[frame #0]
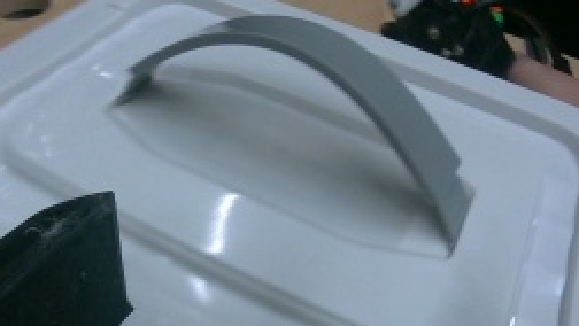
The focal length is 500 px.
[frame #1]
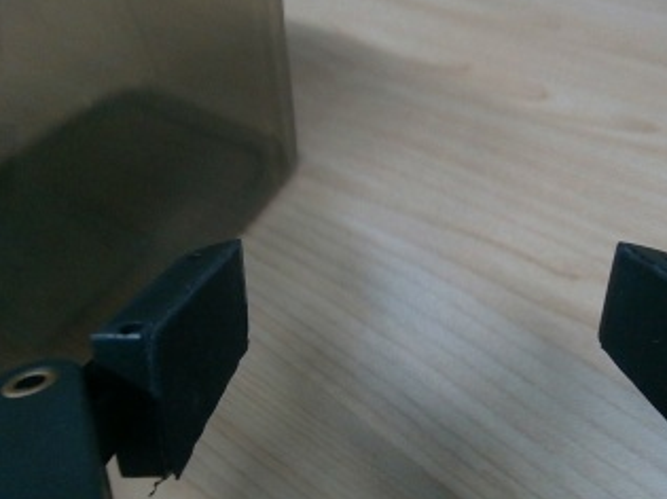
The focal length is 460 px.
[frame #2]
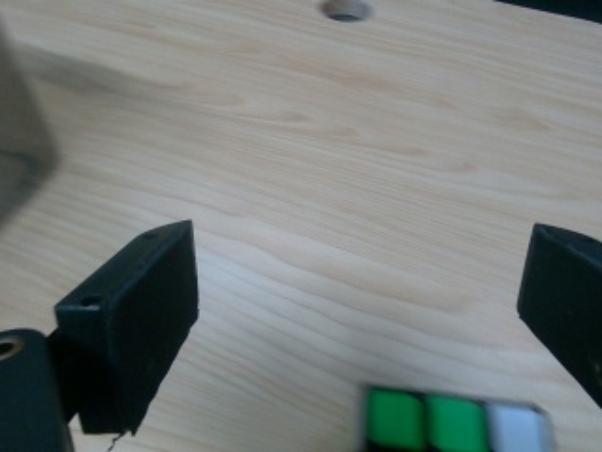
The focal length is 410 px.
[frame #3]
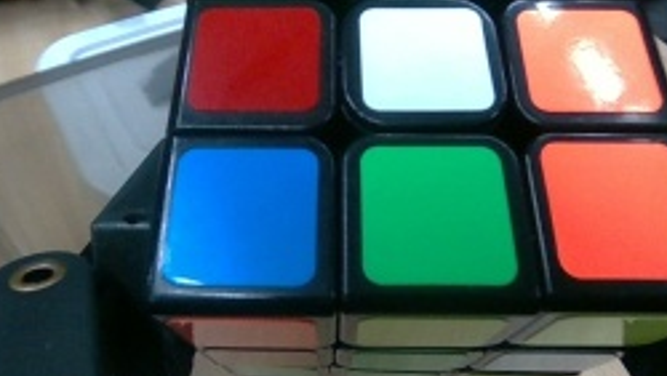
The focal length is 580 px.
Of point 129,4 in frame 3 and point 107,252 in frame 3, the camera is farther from point 129,4 in frame 3.
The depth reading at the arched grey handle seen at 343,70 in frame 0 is 15 cm.
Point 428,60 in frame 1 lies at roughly 24 cm from the camera.
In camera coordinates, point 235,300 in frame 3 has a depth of 6 cm.
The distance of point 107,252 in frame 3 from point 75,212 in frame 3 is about 28 cm.
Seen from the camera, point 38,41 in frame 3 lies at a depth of 42 cm.
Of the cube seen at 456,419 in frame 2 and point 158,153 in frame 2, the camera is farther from point 158,153 in frame 2.
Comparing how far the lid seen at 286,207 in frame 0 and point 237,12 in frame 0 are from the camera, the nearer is the lid seen at 286,207 in frame 0.
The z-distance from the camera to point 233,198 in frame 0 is 16 cm.
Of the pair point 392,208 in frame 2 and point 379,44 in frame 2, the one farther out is point 379,44 in frame 2.
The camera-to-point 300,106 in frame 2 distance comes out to 30 cm.
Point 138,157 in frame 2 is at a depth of 26 cm.
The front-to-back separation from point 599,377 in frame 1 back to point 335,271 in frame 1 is 3 cm.
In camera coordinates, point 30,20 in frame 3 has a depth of 43 cm.
